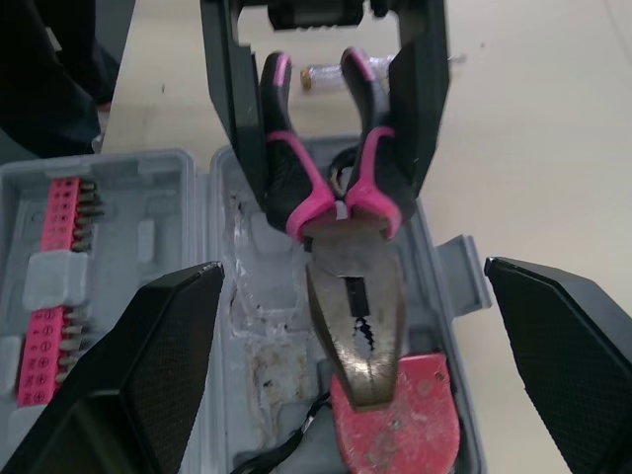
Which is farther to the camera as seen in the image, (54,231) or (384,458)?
(54,231)

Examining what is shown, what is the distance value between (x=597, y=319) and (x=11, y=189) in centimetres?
27.4

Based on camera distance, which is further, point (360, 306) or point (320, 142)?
point (320, 142)

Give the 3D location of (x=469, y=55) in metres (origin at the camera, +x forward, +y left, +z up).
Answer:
(0.294, -0.115, 0.138)

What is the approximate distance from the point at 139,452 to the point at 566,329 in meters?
0.075

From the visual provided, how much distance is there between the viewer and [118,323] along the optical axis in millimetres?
66

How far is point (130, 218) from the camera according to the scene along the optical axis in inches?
8.79

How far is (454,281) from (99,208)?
0.674 feet

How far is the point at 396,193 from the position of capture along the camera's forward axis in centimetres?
12.9

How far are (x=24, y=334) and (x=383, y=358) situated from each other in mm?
193

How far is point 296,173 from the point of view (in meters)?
0.127

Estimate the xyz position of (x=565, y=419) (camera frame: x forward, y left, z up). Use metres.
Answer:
(0.071, -0.045, -0.033)

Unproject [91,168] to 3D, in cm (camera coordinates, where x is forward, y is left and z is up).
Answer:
(22.4, 13.3, 4.0)

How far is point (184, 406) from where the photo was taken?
7.3cm

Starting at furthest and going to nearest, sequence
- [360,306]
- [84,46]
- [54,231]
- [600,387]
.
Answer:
[84,46] → [54,231] → [360,306] → [600,387]

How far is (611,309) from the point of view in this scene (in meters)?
0.066

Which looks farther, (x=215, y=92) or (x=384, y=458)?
(x=384, y=458)

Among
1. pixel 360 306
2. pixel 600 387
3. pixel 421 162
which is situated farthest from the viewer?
pixel 421 162

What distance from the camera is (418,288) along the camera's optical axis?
21.2 centimetres

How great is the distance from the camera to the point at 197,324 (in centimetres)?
8.3

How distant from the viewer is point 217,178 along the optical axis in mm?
230

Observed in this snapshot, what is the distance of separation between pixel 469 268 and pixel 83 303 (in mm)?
203
